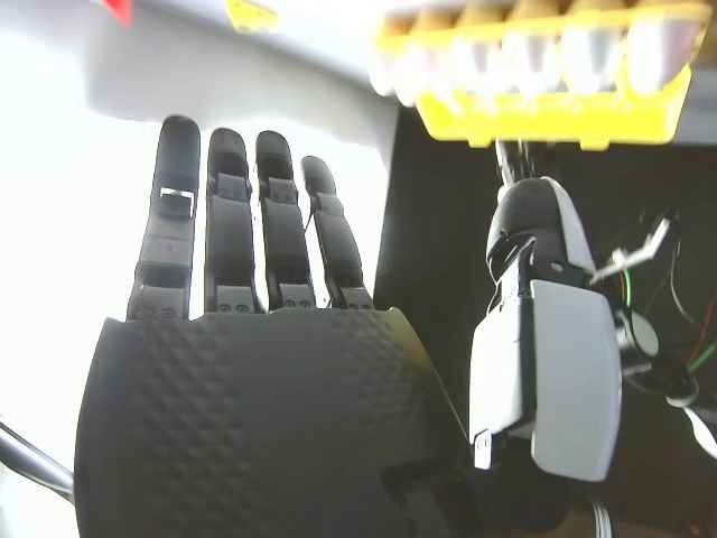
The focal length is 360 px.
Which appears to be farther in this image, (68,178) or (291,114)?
(291,114)

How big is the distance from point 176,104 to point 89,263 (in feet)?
0.639

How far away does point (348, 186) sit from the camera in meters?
0.552

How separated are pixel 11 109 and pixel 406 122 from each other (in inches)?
20.19

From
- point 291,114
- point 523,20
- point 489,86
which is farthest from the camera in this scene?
point 291,114

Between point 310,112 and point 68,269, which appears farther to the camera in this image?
point 310,112

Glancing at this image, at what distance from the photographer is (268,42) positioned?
1.412 feet

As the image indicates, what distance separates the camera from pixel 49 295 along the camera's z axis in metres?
0.332

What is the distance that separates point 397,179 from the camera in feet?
2.016

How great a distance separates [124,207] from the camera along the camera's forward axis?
36.5 centimetres

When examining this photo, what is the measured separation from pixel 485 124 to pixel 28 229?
1.612 feet

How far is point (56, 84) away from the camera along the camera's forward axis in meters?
0.315

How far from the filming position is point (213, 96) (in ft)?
1.341

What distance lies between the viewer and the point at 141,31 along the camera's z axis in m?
0.351

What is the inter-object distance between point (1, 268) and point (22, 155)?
0.105 m

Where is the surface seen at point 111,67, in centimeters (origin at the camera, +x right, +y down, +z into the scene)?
(-25.0, -21.1, 34.0)

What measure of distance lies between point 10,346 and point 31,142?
0.191m

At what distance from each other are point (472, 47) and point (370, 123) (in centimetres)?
30.4

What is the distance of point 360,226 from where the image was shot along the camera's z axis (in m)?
0.578

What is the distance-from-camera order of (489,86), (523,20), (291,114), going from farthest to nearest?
1. (291,114)
2. (489,86)
3. (523,20)

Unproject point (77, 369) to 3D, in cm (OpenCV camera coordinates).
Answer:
(-29.2, 9.3, 35.3)

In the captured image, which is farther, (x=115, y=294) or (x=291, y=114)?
(x=291, y=114)

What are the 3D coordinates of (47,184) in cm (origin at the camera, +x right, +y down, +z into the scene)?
(-29.7, -9.0, 32.2)
